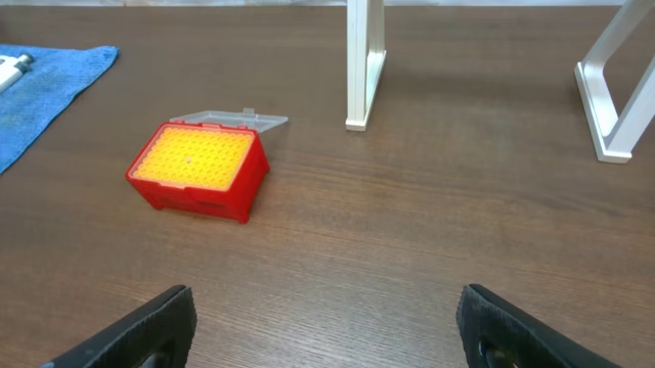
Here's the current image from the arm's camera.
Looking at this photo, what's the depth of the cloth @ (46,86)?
57.3 centimeters
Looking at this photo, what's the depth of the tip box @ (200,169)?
34.1 centimeters
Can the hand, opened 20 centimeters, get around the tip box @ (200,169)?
yep
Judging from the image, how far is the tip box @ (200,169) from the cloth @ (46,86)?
45.0 centimeters
